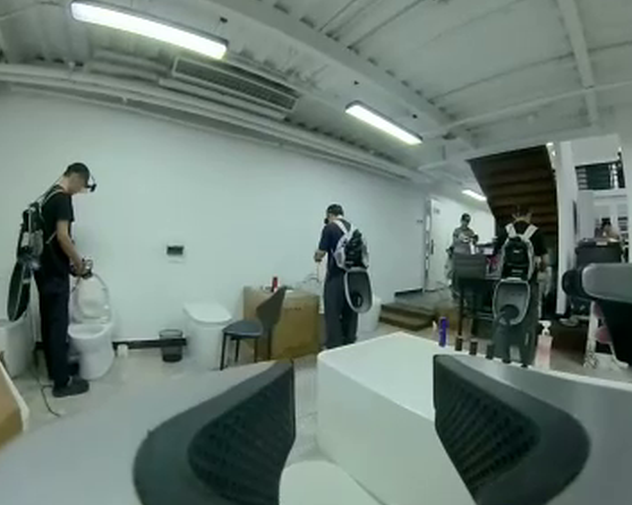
> Checking: how far is the spot at pixel [274, 244] from my camera right now?
Options: 1.62 meters | 3.43 meters | 0.76 meters | 0.36 meters
3.43 meters
> Find the distance between the spot at pixel [240, 65] and the camera.
Options: 3.87 meters | 2.00 meters
2.00 meters
> What's the depth to the spot at pixel [561, 226]?
Options: 4.14 meters | 6.62 meters | 2.59 meters | 10.57 meters
2.59 meters
> For this image, determine the depth of the spot at pixel [357, 185].
Options: 2.58 meters | 4.17 meters | 6.74 meters | 1.60 meters
4.17 meters
> Of the two, the spot at pixel [314, 335] and the spot at pixel [353, 387], which one is farther back?
Options: the spot at pixel [314, 335] | the spot at pixel [353, 387]
the spot at pixel [314, 335]
